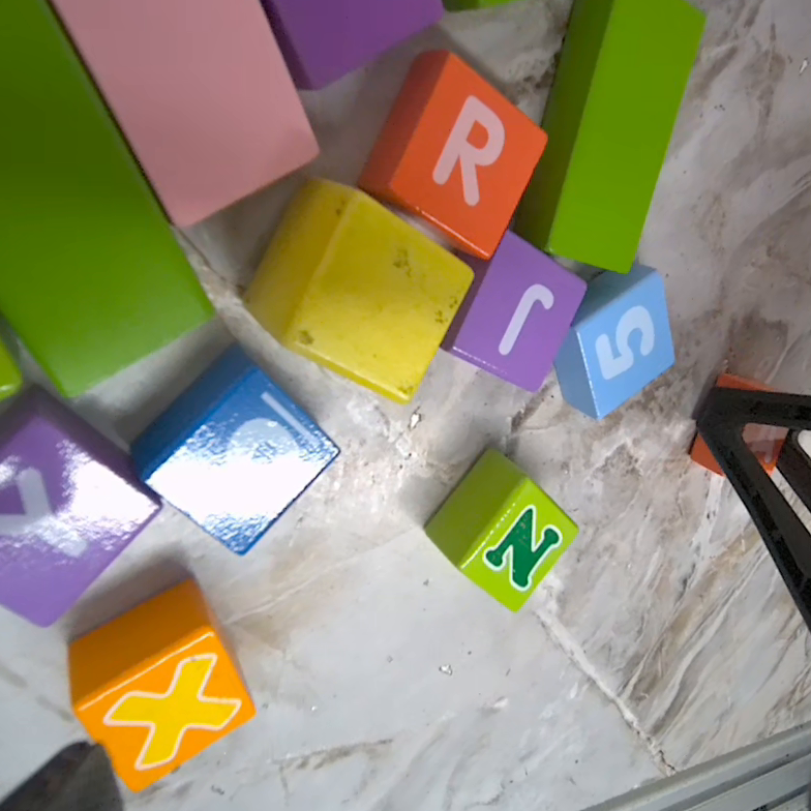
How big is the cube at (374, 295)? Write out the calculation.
Actual span ≈ 3.7 cm
Endpoints: (271, 243), (445, 331)
Apparent span = √((445 - 271)² + (331 - 243)²) = 195 px
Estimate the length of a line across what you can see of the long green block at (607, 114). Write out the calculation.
Actual span ≈ 3.2 cm
Endpoints: (548, 98), (673, 133)
Apparent span = √((673 - 548)² + (133 - 98)²) = 130 px
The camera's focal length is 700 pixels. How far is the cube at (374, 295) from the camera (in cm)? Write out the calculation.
Distance = focal length × actual span / apparent span = 700 × 3.7 / 195 = 13.3 cm
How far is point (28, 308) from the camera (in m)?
0.11
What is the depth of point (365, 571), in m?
0.18
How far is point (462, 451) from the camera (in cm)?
18.7
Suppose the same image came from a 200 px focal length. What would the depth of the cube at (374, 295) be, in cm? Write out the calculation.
Distance = focal length × actual span / apparent span = 200 × 3.7 / 195 = 3.8 cm
